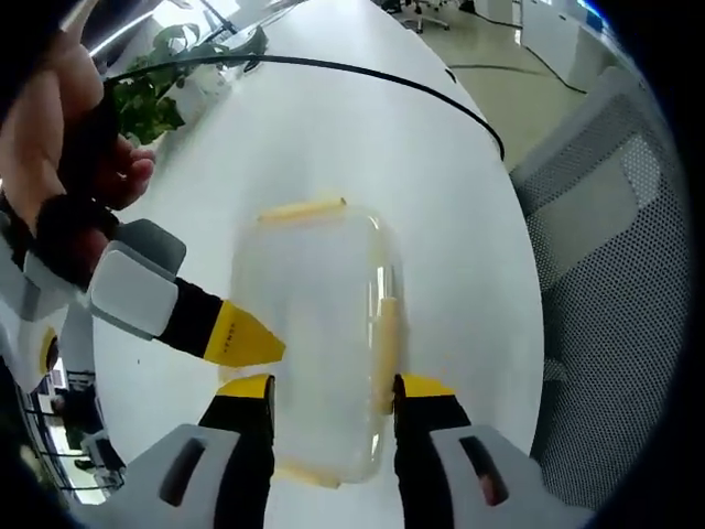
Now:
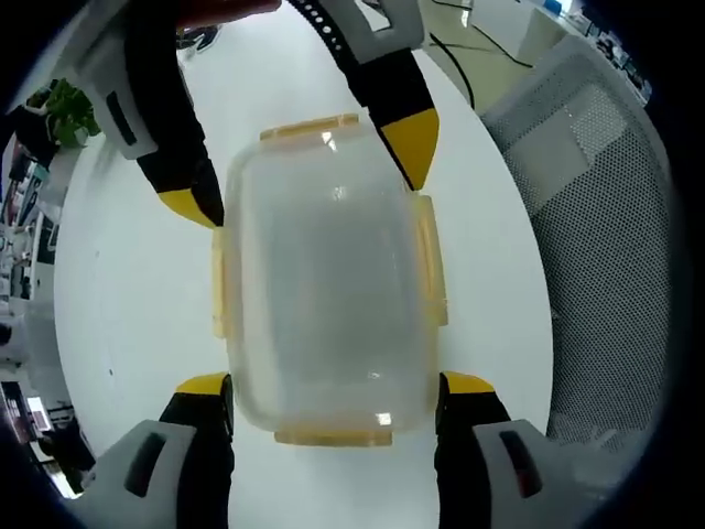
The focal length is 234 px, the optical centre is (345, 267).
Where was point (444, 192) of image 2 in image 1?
[445, 270]
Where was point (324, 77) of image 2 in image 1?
[348, 124]
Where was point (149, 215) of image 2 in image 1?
[187, 242]
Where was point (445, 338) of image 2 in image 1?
hidden
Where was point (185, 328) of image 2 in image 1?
hidden
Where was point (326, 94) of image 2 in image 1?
[347, 145]
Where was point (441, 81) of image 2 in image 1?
[470, 127]
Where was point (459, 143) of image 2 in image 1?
[476, 211]
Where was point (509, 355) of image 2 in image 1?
hidden
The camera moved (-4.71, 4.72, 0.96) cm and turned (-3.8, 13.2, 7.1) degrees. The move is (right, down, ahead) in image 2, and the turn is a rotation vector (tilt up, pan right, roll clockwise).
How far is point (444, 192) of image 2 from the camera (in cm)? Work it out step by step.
Same point in image 1: (445, 270)
Lens distortion: too large to triangulate
Depth by eye ≈ 17.9 cm
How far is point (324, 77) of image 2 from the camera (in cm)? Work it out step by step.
Same point in image 1: (348, 124)
Lens distortion: too large to triangulate
Depth by eye ≈ 21.4 cm
